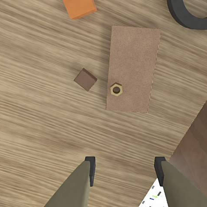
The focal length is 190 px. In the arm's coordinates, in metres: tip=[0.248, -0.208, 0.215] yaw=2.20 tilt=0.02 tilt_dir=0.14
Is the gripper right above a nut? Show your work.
Nut: pixel (115, 92)
Going straight down, the gripper lands at: (120, 92)
Error right in the image ≈ -0.009 m
Error up in the image ≈ 0.001 m
Image right, in the arm's axes = (cos(yaw), sin(yaw)) = (cos(2.20), sin(2.20)) = (-0.589, 0.808)
Image up, in the arm's axes = (-sin(yaw), cos(yaw)) = (-0.808, -0.589)
Move = error right × image right + error up × image up = -0.009 × (-0.589, 0.808) + 0.001 × (-0.808, -0.589) = (0.004, -0.008) m
Target = tip + move = (0.248, -0.208) + (0.004, -0.008) = (0.252, -0.216) m
Length of the move = √(0.004² + (-0.008)²) = 0.009 m
Lined up (within 0.02 m)? 0.009 < 0.02, so yes
